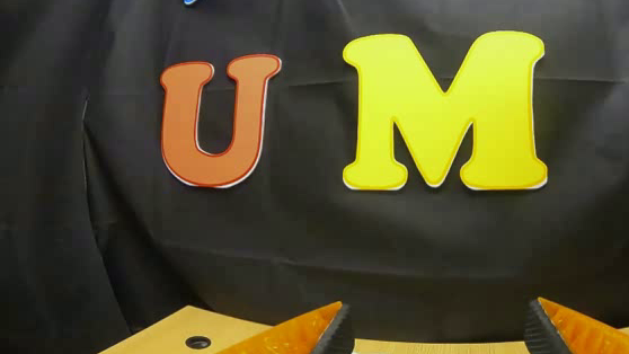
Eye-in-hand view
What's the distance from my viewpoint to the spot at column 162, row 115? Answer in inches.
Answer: roughly 30.0 in
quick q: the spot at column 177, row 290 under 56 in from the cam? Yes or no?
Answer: yes
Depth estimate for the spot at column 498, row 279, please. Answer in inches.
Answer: roughly 21.1 in
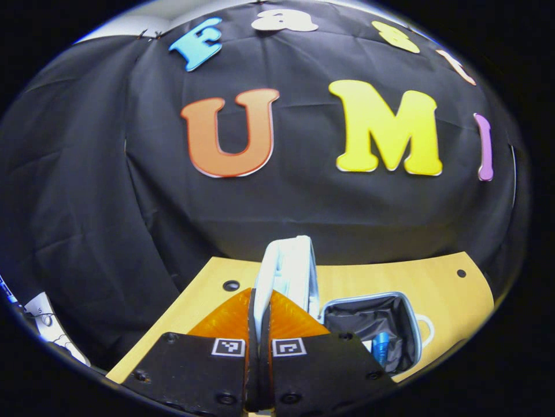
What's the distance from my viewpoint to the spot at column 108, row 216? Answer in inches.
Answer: roughly 16.6 in
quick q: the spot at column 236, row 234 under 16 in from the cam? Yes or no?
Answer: no
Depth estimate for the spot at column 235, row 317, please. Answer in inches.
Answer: roughly 3.5 in
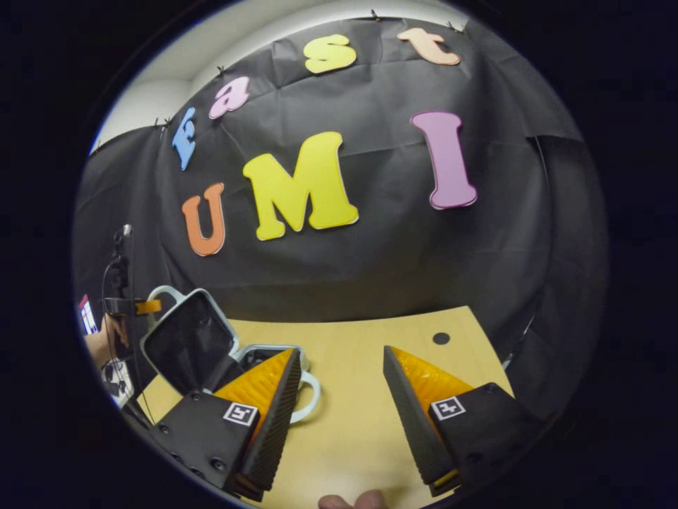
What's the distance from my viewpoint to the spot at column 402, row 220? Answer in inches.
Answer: roughly 26.6 in
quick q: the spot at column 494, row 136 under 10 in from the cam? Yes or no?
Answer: no
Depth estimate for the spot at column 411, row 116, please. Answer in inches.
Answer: roughly 23.5 in
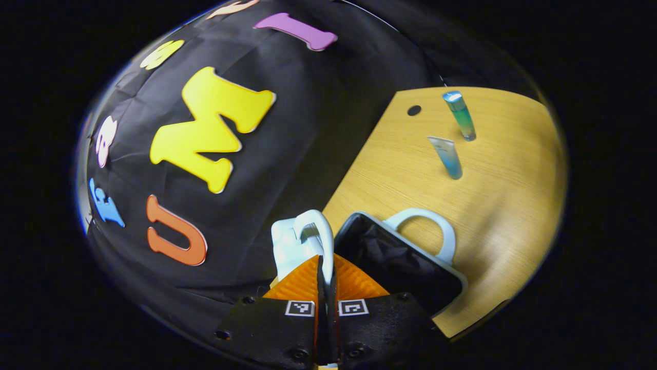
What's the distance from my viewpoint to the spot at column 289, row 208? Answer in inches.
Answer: roughly 19.9 in
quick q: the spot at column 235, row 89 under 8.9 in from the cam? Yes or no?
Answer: no
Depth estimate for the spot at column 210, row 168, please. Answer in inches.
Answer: roughly 14.9 in
